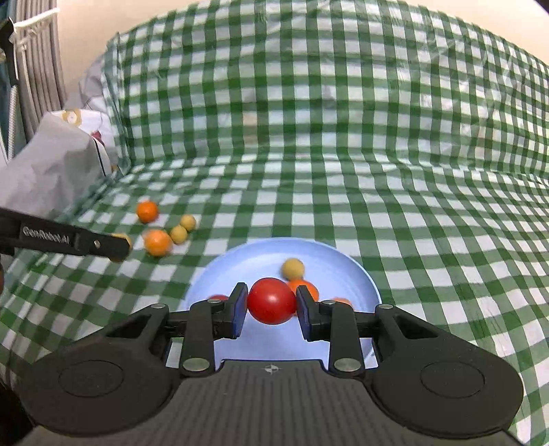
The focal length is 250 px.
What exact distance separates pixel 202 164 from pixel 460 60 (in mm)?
734

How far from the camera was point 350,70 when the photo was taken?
49.4cm

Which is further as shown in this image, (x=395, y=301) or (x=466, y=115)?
(x=466, y=115)

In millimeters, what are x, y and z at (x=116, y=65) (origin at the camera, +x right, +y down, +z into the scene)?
(-426, -450, 504)

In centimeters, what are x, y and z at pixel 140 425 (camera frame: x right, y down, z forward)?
(-2.5, 3.8, 3.3)

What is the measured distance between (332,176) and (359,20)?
0.41 meters

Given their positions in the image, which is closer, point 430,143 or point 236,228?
point 236,228

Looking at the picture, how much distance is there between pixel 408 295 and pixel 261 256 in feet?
0.62

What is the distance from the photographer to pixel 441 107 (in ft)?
1.59

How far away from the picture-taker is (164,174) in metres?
0.56

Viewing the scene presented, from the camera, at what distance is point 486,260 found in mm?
289

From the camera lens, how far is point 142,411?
0.122 ft

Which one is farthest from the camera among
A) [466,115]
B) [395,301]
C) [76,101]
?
[76,101]

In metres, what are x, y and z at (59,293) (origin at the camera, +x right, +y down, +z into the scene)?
(-0.318, 0.096, 0.279)

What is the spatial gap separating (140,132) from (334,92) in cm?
50.2

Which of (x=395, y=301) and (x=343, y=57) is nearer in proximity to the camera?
(x=395, y=301)

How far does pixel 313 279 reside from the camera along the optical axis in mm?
300

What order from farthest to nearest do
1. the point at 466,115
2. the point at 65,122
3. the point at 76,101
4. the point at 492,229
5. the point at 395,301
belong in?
the point at 76,101
the point at 466,115
the point at 65,122
the point at 492,229
the point at 395,301

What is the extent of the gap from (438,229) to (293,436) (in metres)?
0.42

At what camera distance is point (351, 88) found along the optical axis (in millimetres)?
512

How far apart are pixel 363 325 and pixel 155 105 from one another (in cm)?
67.3

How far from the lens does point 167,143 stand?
60.5 cm

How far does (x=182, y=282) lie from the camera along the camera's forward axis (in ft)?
1.02
